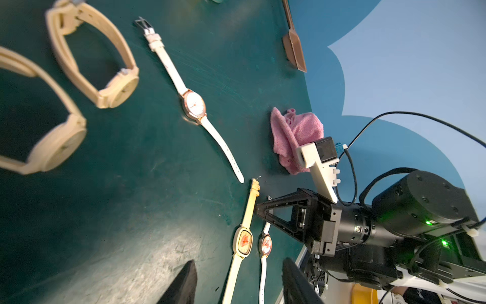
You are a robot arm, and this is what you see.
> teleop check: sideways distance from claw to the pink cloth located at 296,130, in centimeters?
right 11.8 centimeters
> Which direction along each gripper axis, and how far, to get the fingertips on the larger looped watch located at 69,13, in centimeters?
left 11.3 centimeters / up 12.2 centimeters / forward 8.3 centimeters
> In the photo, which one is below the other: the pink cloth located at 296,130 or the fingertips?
the fingertips
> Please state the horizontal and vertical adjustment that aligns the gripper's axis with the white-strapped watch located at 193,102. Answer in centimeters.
left 5.3 centimeters / up 6.0 centimeters
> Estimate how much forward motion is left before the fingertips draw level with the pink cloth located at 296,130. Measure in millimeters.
approximately 284 millimeters
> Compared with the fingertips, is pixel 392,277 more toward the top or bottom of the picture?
bottom
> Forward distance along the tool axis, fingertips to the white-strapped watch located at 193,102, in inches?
approximately 5.5 inches
